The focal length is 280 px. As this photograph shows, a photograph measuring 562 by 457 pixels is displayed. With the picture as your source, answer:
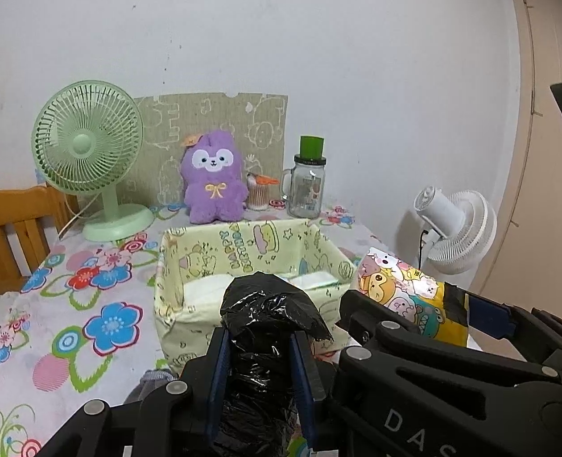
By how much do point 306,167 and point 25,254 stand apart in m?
0.828

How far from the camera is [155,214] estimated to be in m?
0.599

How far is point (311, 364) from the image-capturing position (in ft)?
0.266

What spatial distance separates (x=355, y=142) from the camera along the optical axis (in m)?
0.739

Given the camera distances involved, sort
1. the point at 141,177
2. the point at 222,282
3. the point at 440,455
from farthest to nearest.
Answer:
the point at 141,177 → the point at 222,282 → the point at 440,455

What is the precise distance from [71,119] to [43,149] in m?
0.077

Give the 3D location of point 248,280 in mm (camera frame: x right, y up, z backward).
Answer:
(-15, -24, -123)

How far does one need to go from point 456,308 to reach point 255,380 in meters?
0.114

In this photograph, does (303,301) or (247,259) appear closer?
(303,301)

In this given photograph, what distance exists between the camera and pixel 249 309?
10.8 centimetres

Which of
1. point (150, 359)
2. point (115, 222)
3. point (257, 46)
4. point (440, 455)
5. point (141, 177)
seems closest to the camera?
point (440, 455)

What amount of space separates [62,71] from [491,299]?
5.905ft

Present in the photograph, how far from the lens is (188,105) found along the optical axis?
0.586 metres

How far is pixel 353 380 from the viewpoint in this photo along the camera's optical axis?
5.9 cm

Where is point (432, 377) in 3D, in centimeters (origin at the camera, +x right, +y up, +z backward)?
(3.8, -3.4, -5.2)

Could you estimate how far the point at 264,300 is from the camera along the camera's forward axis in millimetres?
112

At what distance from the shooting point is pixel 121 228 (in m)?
0.489

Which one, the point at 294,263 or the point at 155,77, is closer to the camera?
the point at 294,263

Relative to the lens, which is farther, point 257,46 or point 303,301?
point 257,46

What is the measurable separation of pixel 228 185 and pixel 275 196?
13.5 cm

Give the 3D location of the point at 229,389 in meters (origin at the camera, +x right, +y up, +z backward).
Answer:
(-0.019, -0.060, -0.090)

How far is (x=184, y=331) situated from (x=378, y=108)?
76.0cm

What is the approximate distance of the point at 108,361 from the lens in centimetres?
23.3
